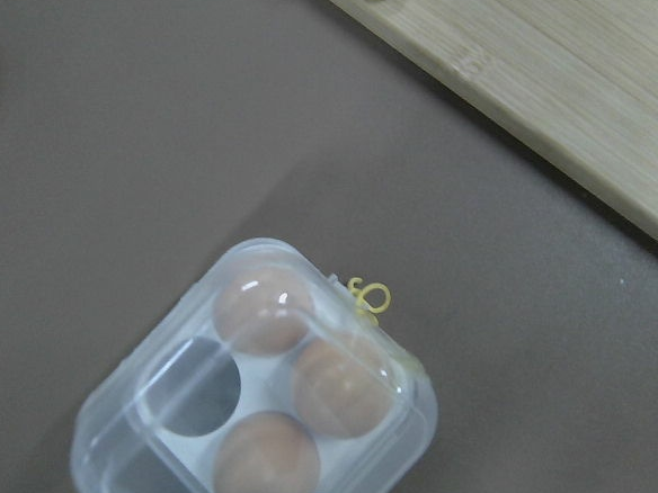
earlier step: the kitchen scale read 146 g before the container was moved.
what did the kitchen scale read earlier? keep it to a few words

146 g

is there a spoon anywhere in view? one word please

no

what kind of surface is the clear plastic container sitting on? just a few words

a plain grey-brown surface

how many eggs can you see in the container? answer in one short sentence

there are three eggs visible in the container.

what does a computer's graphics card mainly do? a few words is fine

renders images for the display

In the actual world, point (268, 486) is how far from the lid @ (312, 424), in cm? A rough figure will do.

In the real scene, point (268, 486) and the lid @ (312, 424) are separated by 3 cm, point to point.

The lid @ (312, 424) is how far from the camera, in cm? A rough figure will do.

Along the camera's viewing axis, the lid @ (312, 424) is 20 cm out.

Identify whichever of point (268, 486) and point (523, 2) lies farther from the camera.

From the camera's viewpoint, the farther of point (268, 486) and point (523, 2) is point (523, 2).

